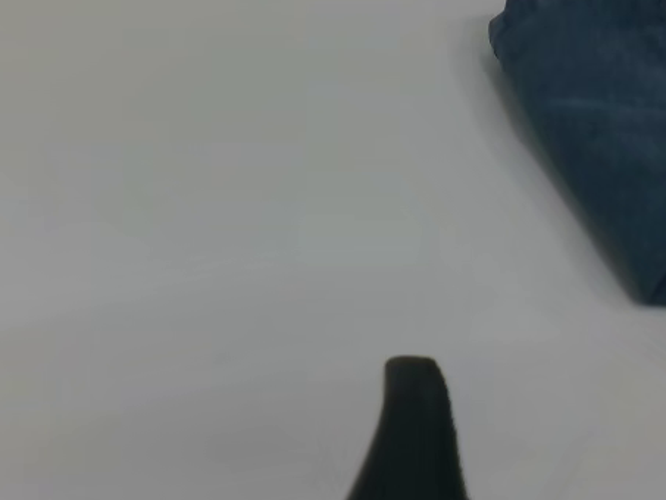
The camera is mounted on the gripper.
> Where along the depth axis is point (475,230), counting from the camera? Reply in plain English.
Depth: 54.7 cm.
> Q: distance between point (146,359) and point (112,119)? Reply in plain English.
~18.1 cm
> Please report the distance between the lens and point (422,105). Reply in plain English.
Its depth is about 60.3 cm.
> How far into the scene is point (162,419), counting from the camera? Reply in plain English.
47.5 cm, roughly.
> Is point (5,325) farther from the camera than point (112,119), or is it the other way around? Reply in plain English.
Probably point (112,119).
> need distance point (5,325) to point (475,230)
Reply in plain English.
About 27.8 cm apart.
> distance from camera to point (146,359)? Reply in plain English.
Roughly 49.3 cm from the viewpoint.
